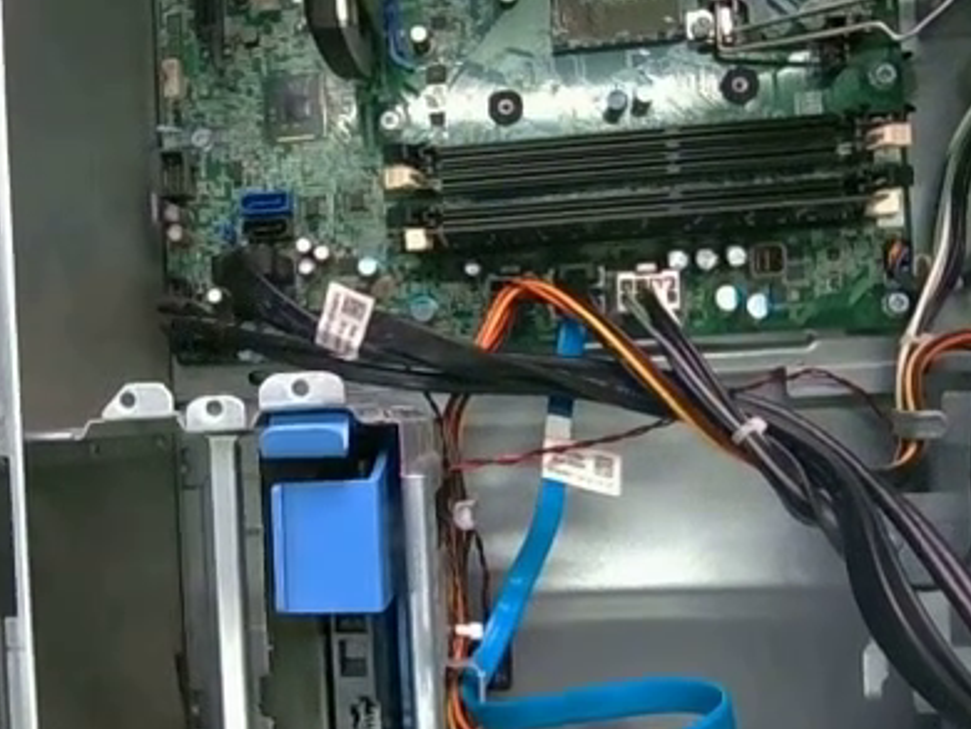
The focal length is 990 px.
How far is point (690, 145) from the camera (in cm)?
31.3
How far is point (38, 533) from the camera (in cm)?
24.2
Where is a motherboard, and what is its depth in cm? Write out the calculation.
Position in the image: (566, 38)
Endpoints: (160, 67), (905, 67)
Size in pixels = 905 - 160 = 745 px
Real size ≈ 24.5 cm
Distance = focal length · real size / size in pixels = 990 · 24.5 / 745 = 32.6 cm
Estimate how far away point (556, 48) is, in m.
0.325
